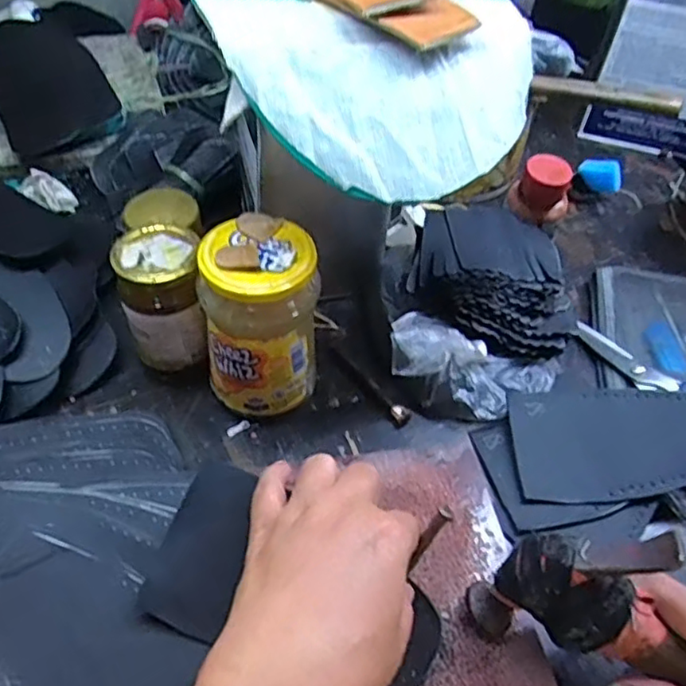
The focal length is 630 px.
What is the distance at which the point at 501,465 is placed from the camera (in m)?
0.443

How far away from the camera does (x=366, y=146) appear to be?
34.5cm

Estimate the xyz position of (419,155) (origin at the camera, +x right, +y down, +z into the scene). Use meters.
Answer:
(0.042, -0.103, 0.348)

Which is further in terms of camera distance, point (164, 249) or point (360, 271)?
point (360, 271)

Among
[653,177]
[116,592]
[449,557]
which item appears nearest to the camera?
[116,592]

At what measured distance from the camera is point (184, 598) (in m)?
0.334

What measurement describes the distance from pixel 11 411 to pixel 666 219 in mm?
638

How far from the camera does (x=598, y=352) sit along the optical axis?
514mm

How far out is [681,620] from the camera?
311mm

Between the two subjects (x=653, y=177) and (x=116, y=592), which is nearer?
(x=116, y=592)

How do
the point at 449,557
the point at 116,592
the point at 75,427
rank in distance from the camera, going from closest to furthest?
the point at 116,592 < the point at 449,557 < the point at 75,427

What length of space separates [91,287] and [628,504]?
0.425 meters

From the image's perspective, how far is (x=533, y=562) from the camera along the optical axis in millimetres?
315

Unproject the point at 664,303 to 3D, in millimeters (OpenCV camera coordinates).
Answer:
(280, -34, 553)

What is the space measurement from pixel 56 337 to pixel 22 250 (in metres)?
0.090

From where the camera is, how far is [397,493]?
411mm

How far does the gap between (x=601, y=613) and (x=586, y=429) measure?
0.546 ft

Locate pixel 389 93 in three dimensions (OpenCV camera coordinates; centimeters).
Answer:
(2.6, -13.9, 35.4)

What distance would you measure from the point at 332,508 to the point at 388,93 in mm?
227

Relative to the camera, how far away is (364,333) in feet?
1.682

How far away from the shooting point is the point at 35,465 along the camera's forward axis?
1.318ft

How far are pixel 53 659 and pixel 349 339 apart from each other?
0.294 metres

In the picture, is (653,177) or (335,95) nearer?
(335,95)
